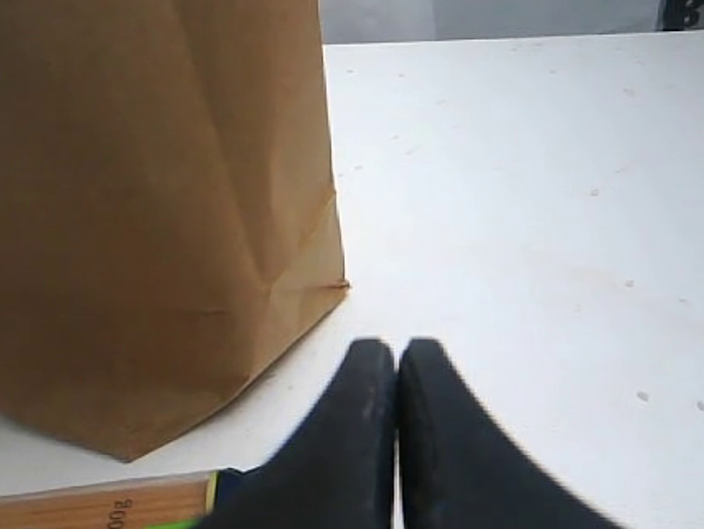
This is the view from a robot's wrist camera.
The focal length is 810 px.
I'd like the distance from the camera to the brown paper bag at (x=91, y=137). (Unit: cm)
Answer: 25.9 centimeters
Please tell me whether the point at (x=505, y=224) or the point at (x=30, y=154) is farther from the camera.
Answer: the point at (x=505, y=224)
the depth at the point at (x=216, y=513)? (Unit: cm)
Answer: 7.4 centimeters
By how much does the camera's distance to the point at (x=368, y=32) exceed its distance to the point at (x=198, y=159)? (Unit: cm)
Answer: 48.1 centimeters
How far does the camera sit from the point at (x=642, y=4)? (Unit: cm)
Answer: 87.3 centimeters
How far away from the viewer does the point at (x=182, y=289) sit? (Unit: cm)
Answer: 30.7 centimeters
